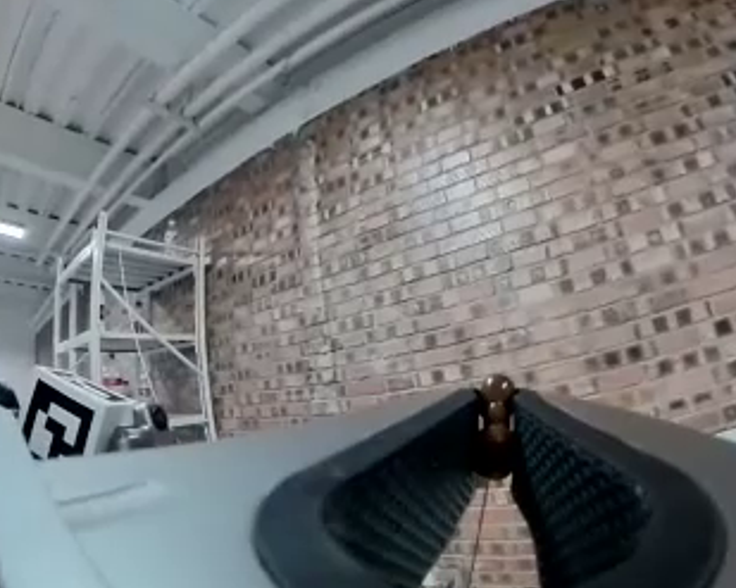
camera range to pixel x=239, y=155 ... 2.09 m
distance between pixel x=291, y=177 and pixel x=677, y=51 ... 1.73 m
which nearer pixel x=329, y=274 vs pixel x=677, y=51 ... pixel x=677, y=51
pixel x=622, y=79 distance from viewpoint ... 0.82 m
